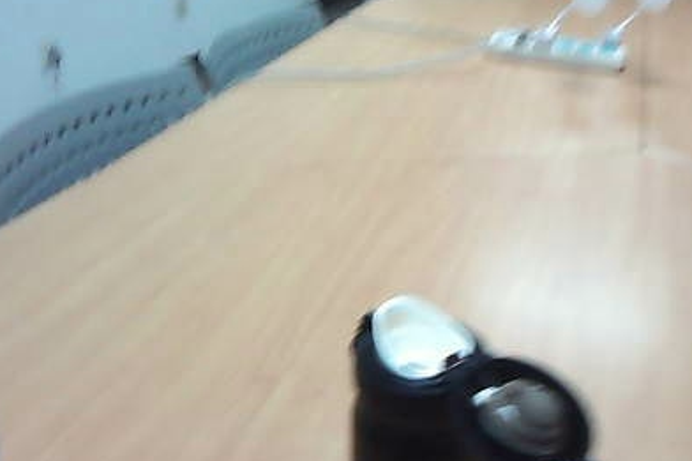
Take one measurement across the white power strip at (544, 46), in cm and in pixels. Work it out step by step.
Physical size ≈ 30.0 cm
Edges: (490, 39), (625, 58)
Apparent size = √((625 − 490)² + (58 − 39)²) = 136 px
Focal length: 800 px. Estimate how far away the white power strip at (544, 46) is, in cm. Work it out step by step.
Depth = focal length × physical size ÷ apparent size = 800 × 30.0 ÷ 136 = 176.5 cm
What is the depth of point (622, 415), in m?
0.660
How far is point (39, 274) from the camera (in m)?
0.826
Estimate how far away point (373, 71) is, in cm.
161.2
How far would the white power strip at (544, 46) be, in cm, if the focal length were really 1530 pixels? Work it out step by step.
Depth = focal length × physical size ÷ apparent size = 1530 × 30.0 ÷ 136 = 337.5 cm
